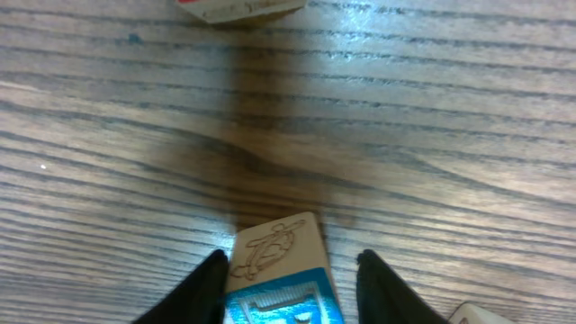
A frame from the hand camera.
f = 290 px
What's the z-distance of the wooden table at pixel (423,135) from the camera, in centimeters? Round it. 10 centimeters from the camera.
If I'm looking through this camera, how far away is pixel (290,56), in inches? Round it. Maybe 3 inches.
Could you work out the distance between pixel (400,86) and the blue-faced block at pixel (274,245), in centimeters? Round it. About 6 centimeters apart.
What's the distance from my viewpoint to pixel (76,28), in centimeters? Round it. Approximately 8 centimeters.
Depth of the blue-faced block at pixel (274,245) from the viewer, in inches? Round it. 4 inches from the camera.
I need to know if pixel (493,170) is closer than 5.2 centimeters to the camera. No
